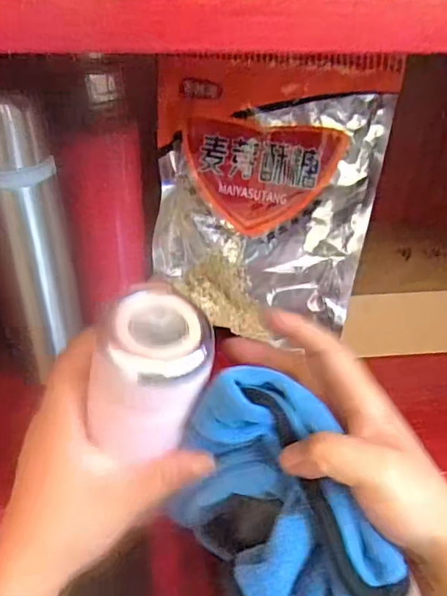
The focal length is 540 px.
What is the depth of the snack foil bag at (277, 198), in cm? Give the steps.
Edges: (267, 55), (268, 341)
Physical span ≈ 25.3 cm
Apparent span = √((268 - 267)² + (341 - 55)²) = 286 px
Distance = focal length × physical span / apparent span = 540 × 25.3 / 286 = 47.8 cm
